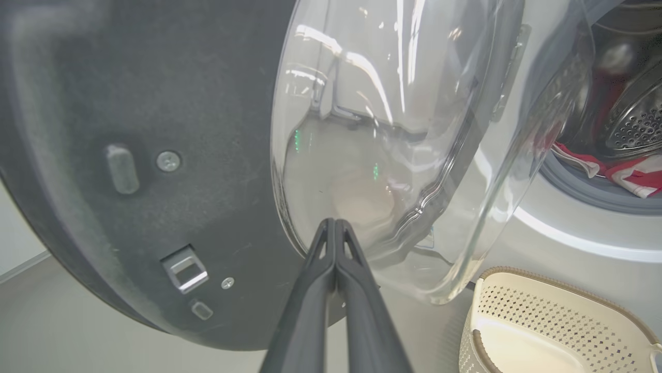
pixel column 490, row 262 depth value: 43.0 centimetres
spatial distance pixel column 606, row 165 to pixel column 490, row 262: 21.4 centimetres
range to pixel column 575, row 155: 30.5 centimetres
